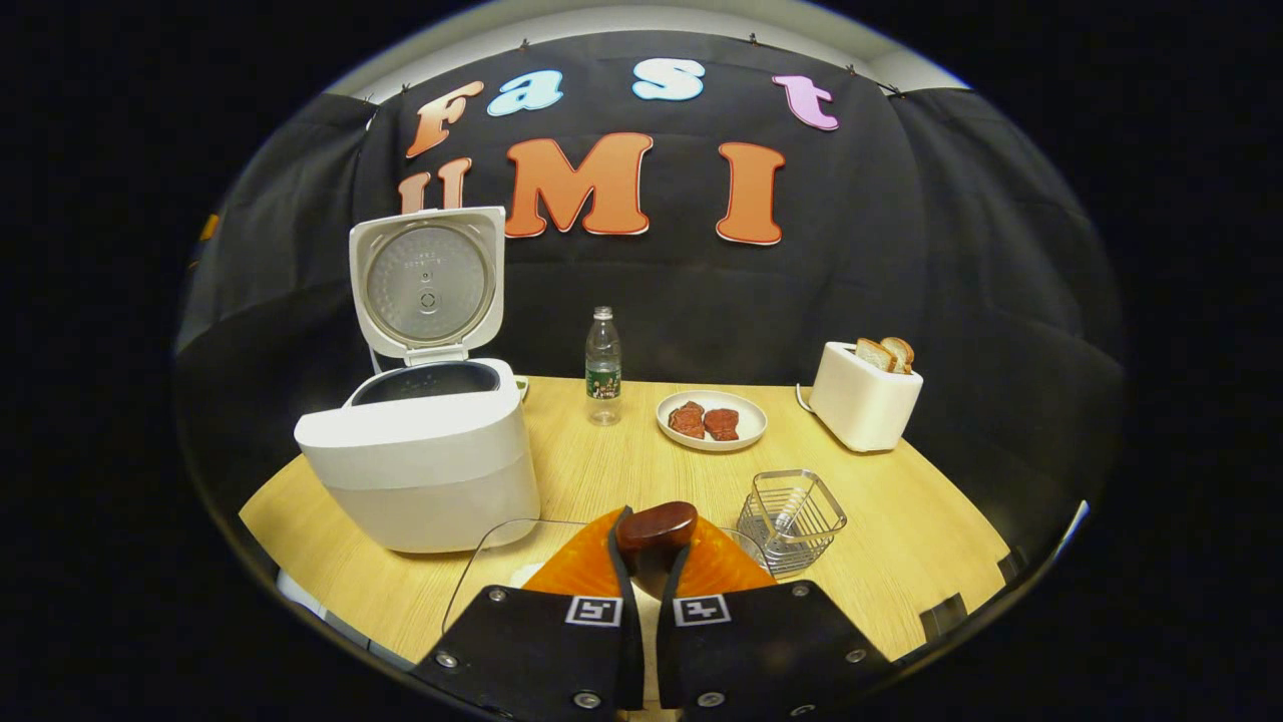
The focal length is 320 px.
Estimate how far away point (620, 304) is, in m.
0.723
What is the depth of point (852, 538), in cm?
25.9
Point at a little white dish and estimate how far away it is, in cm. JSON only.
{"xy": [715, 399], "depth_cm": 63.3}
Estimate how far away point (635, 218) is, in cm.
64.1
